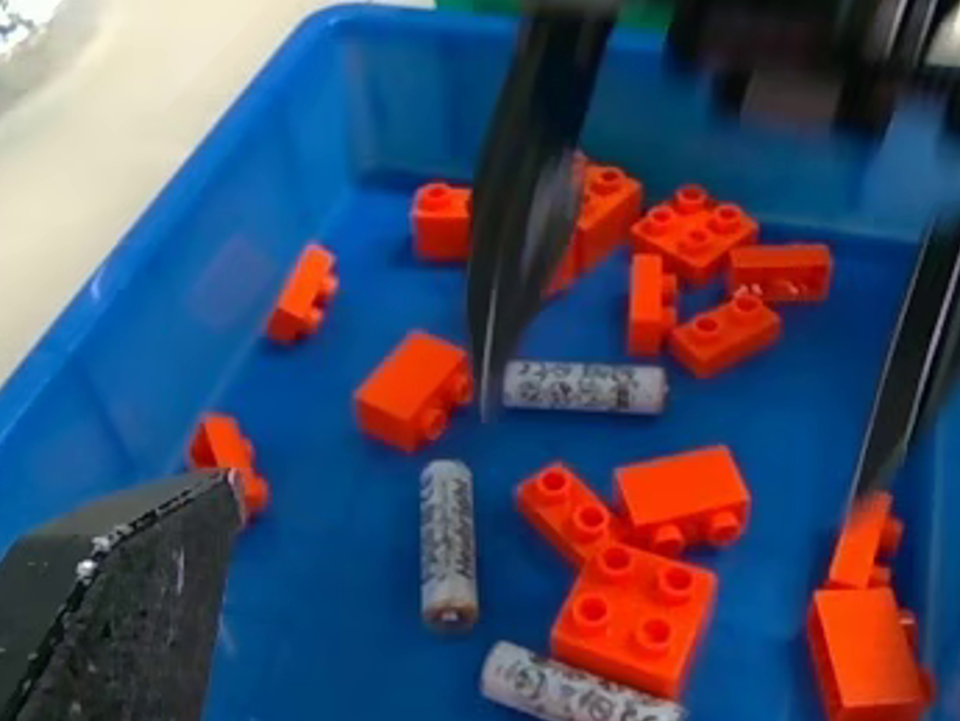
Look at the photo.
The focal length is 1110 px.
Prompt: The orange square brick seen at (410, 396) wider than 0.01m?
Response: Yes

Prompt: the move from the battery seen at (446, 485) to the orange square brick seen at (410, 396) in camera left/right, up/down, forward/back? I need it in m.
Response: left by 0.011, up by 0.023, forward by 0.023

